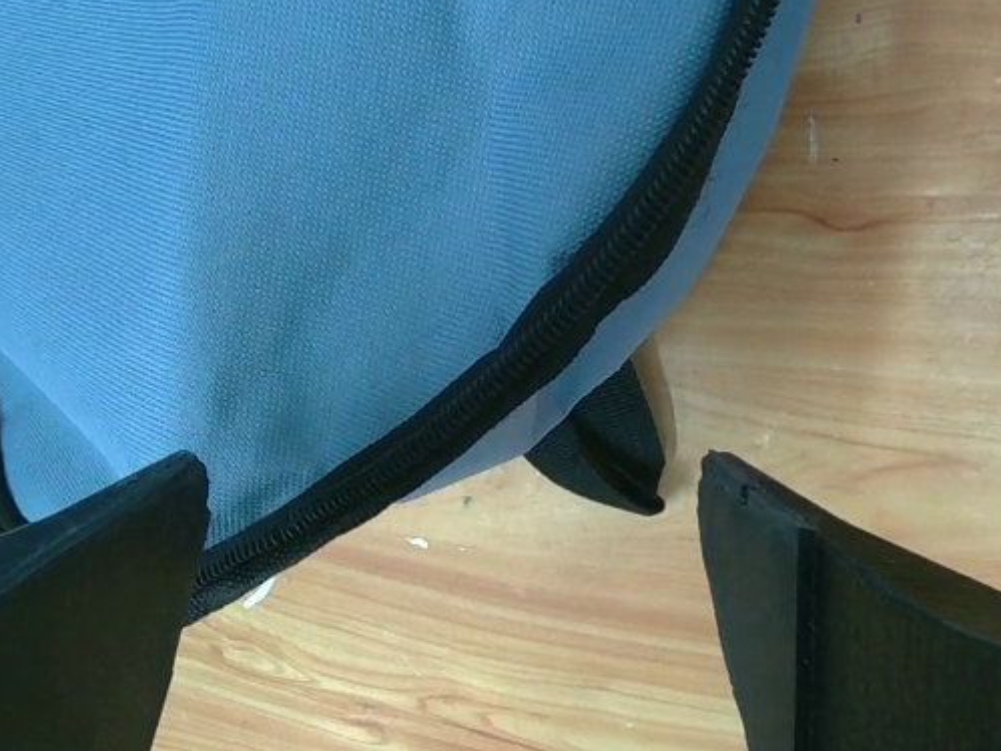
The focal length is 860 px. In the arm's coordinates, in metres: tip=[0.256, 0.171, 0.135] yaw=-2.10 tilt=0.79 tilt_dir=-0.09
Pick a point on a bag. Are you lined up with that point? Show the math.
Bag: pixel (289, 153)
Going straight down, the gripper lands at: (450, 474)
Gap right in the picture ~ -0.032 m
Gap up in the picture ~ 0.054 m
Picture right, in the arm's axes = (cos(yaw), sin(yaw)) = (cos(-2.10), sin(-2.10)) = (-0.505, -0.863)
Picture up, in the arm's axes = (-sin(yaw), cos(yaw)) = (0.863, -0.505)
Move = gap right * picture right + gap up * picture up = -0.032 * (-0.505, -0.863) + 0.054 * (0.863, -0.505) = (0.063, 0.000) m
New position = tip + move = (0.256, 0.171) + (0.063, 0.000) = (0.319, 0.171) m
Distance to move = sqrt(0.063**2 + 0.000**2) = 0.063 m
Lined up (within 0.02 m)? 0.063 >= 0.02, so no
